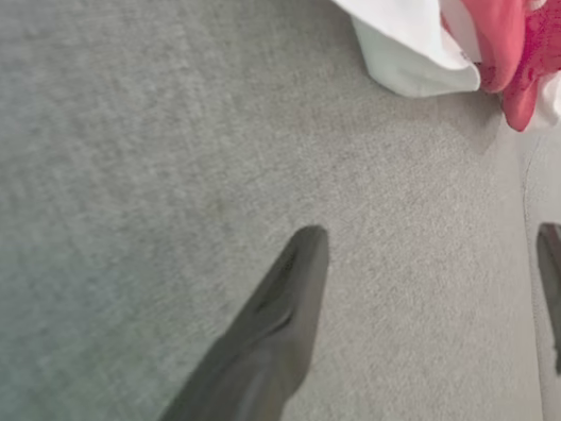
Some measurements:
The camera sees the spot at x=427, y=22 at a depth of 4.7 inches.
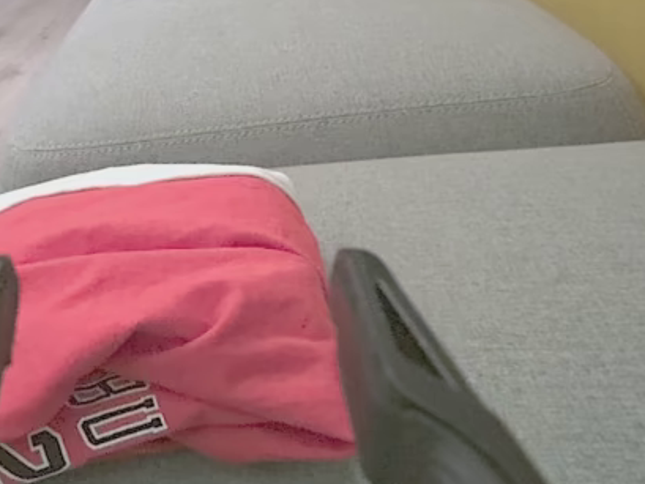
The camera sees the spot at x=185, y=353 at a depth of 8.3 inches.
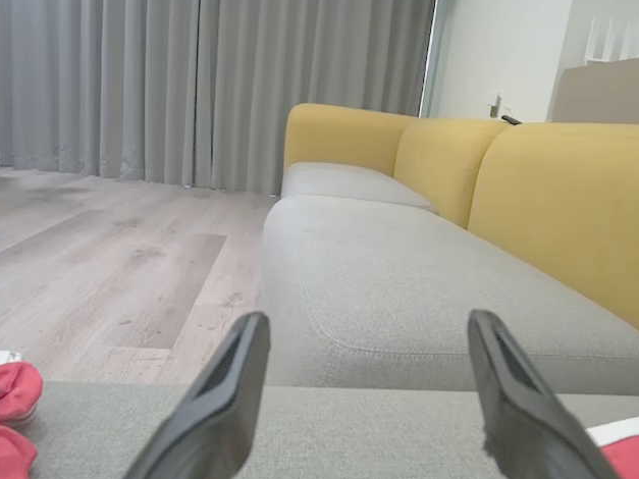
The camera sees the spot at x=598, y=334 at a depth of 27.9 inches.
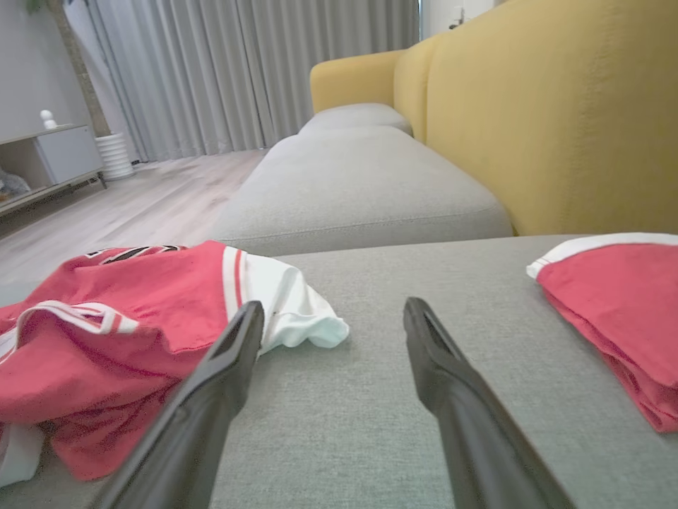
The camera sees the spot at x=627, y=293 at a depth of 8.8 inches.
